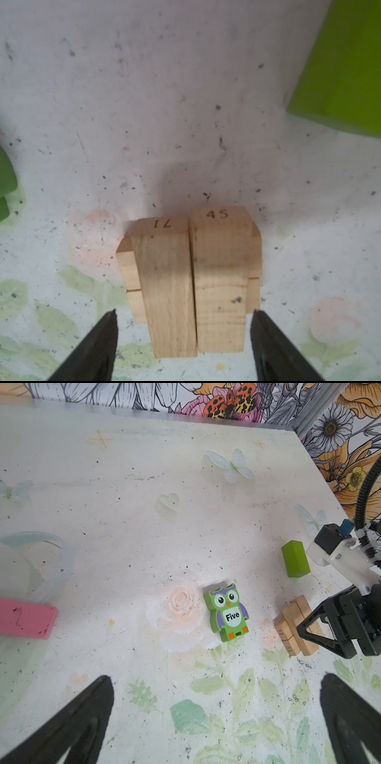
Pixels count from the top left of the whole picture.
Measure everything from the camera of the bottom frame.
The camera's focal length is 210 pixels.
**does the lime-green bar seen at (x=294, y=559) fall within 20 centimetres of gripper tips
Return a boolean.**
false

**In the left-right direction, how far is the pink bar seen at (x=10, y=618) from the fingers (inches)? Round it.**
About 8 inches to the left, I think.

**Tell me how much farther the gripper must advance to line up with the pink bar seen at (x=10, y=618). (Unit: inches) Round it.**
Still 4 inches.

